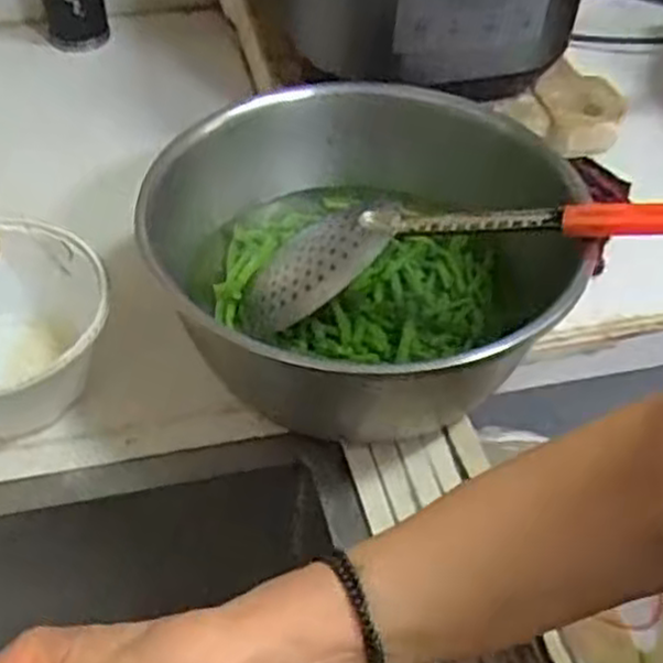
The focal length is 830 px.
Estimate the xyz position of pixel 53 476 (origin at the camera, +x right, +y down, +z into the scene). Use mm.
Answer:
(-185, 97, 540)

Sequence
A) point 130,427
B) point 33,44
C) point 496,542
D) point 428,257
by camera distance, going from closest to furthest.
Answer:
point 496,542, point 130,427, point 428,257, point 33,44

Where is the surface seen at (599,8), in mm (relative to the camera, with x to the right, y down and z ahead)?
(310, -371, 1027)

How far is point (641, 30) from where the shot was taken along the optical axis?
988 millimetres

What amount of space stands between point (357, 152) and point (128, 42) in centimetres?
37.9

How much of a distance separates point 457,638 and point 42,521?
31.7cm

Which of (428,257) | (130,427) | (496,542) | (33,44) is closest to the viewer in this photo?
(496,542)

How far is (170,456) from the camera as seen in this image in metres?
0.556

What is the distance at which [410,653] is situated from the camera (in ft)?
1.058

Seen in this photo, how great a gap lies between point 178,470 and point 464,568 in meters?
0.275

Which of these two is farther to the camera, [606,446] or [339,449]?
[339,449]

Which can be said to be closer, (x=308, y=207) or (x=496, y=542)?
(x=496, y=542)

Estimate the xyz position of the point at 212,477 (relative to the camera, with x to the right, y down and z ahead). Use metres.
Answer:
(-0.080, 0.098, 0.550)

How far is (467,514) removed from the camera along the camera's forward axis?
0.335 meters

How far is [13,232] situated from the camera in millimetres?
594

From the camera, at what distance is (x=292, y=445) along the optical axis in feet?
1.861

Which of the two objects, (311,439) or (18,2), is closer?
(311,439)

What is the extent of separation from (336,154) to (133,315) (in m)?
0.202

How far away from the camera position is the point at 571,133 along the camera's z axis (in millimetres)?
755

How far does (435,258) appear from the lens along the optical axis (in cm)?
64.3

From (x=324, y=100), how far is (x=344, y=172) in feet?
0.206

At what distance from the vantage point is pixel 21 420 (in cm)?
55.5
